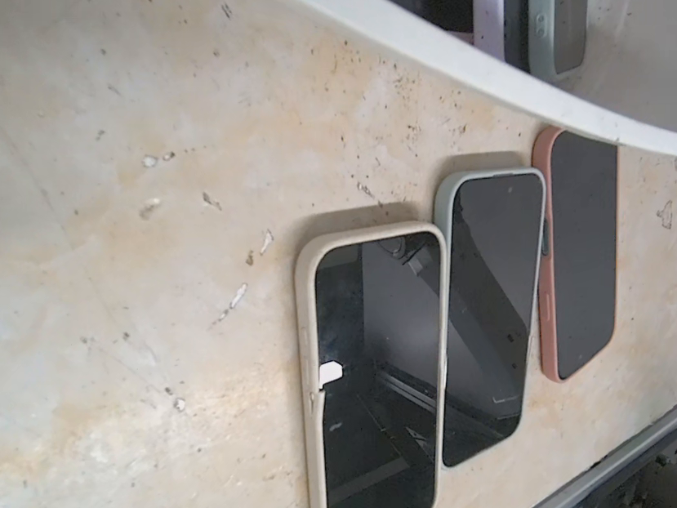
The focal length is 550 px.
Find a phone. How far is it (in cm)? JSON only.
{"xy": [487, 202], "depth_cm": 26.3}
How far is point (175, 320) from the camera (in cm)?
18.9
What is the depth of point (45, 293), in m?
0.16
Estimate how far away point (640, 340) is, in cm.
44.1
